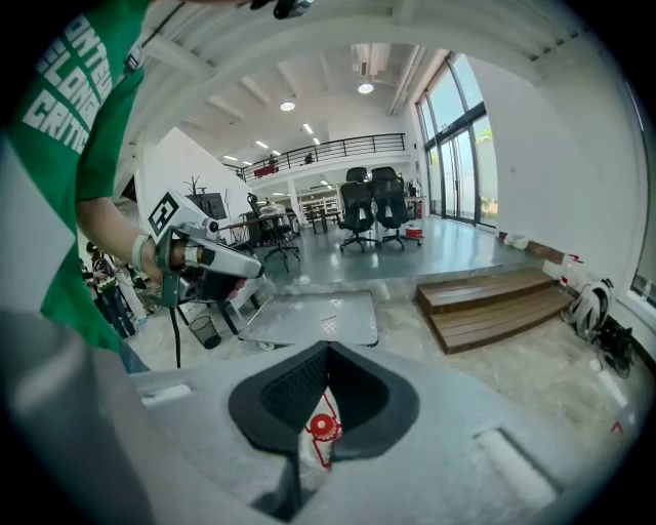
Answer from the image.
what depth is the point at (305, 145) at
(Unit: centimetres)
579 centimetres or so.
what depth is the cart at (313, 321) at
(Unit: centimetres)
118 centimetres or so.
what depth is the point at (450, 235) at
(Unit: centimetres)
247 centimetres or so.
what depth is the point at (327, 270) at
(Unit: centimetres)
182 centimetres or so.
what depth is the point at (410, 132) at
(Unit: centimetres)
449 centimetres or so.
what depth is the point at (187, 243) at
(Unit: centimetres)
16 centimetres or so.
